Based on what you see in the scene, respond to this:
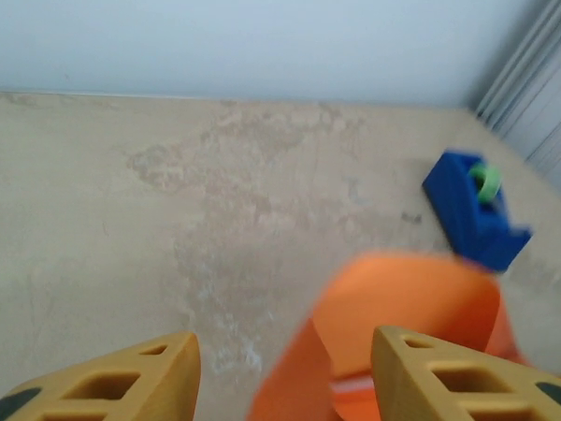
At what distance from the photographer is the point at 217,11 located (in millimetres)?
532

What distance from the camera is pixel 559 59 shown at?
2.165 ft

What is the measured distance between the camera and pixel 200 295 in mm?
332

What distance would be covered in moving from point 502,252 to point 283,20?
0.455m

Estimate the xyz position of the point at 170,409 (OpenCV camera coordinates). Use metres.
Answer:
(-0.022, 0.040, 0.073)

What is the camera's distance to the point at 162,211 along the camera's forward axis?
0.390 meters

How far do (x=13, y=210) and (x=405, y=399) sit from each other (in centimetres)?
39.8

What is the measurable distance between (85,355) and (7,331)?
0.063m

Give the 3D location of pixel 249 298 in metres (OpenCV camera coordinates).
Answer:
(-0.029, 0.083, 0.341)

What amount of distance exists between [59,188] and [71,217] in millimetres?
44

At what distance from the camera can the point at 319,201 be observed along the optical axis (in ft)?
1.498

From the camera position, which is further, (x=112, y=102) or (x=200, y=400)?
(x=112, y=102)

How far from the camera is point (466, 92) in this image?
813mm

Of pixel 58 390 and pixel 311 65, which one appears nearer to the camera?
pixel 58 390

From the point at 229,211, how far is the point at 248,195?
0.036 metres

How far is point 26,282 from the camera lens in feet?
0.999

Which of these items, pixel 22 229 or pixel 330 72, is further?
pixel 330 72

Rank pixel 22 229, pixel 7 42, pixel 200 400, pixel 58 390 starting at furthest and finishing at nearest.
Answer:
1. pixel 7 42
2. pixel 22 229
3. pixel 200 400
4. pixel 58 390

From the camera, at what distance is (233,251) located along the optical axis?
375 millimetres

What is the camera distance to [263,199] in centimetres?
43.7

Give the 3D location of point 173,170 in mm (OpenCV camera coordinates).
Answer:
(-128, -48, 435)

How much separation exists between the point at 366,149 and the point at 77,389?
54.1 cm

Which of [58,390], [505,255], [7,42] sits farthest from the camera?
[7,42]
